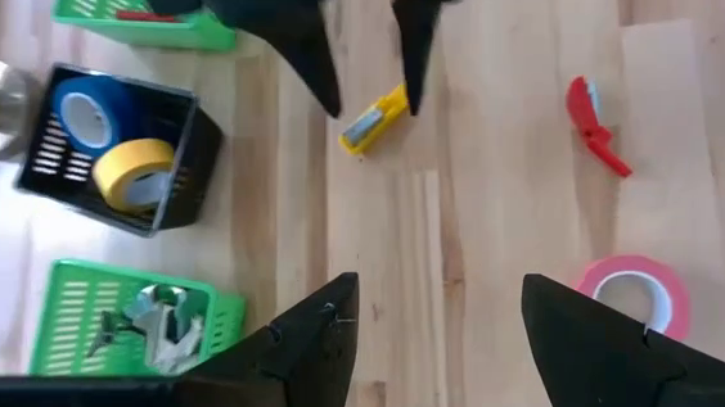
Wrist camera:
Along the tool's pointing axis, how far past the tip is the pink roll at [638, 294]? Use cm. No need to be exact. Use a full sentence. The forward distance from the fingertips along the gripper's pointing direction to the pink roll at [638, 294] is 14 centimeters.
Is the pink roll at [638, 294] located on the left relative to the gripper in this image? nope
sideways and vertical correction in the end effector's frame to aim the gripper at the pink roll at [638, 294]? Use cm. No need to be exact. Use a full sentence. The alignment correction needed for the pink roll at [638, 294] in the gripper frame is 14 centimeters right and 8 centimeters down.
